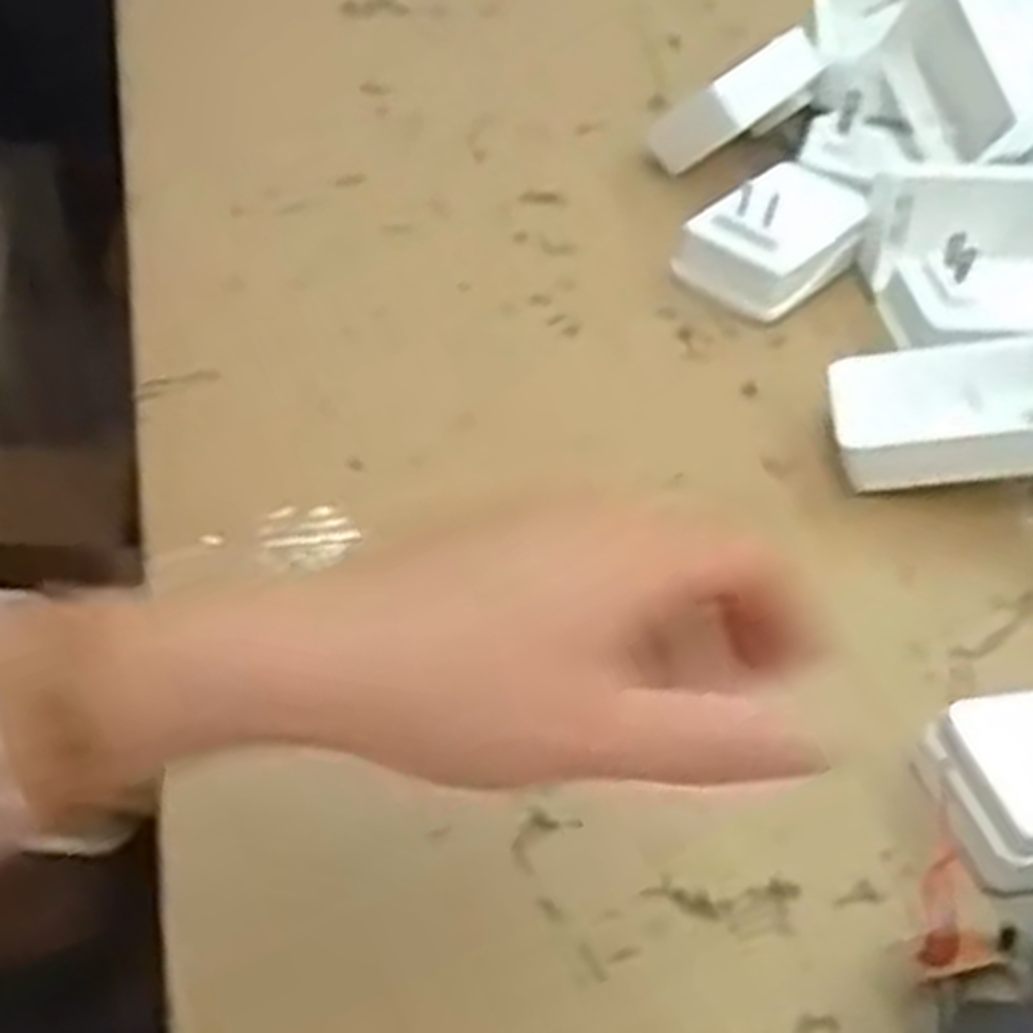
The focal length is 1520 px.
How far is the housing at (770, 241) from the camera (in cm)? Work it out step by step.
Edge pixels: (702, 296), (846, 181)
Real span ≈ 8.0 cm
Span in pixels = sqrt((846 - 702)^2 + (296 - 181)^2) = 184 px
Depth = focal length * real span / span in pixels = 1520 * 8.0 / 184 = 66.1 cm
